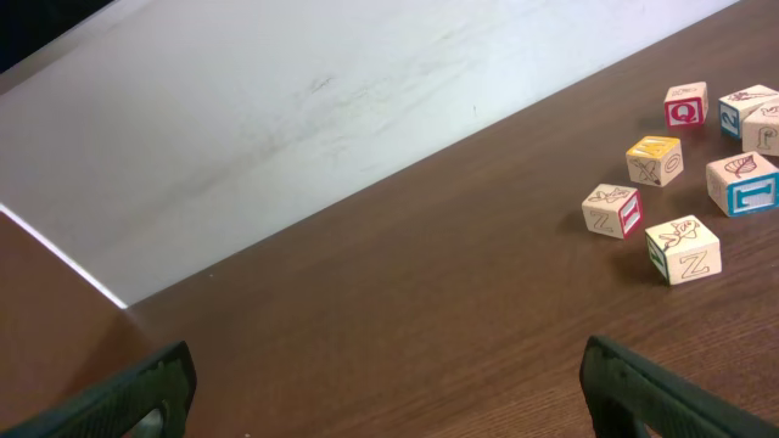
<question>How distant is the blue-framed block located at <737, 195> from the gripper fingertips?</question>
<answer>~0.31 m</answer>
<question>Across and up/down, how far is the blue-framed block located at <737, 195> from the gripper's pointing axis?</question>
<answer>0.24 m to the right / 0.03 m down</answer>
